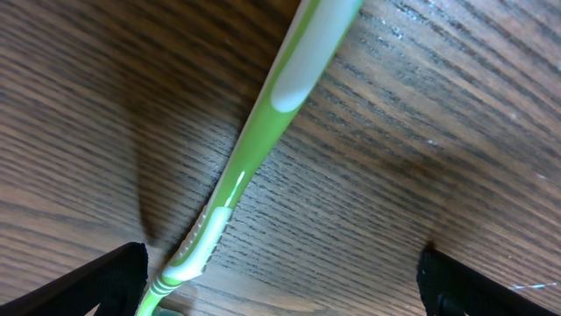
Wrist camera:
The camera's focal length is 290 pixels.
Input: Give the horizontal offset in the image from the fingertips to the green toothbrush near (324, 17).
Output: Right: 0.9 centimetres.
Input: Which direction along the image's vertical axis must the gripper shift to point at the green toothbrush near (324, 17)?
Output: Up.
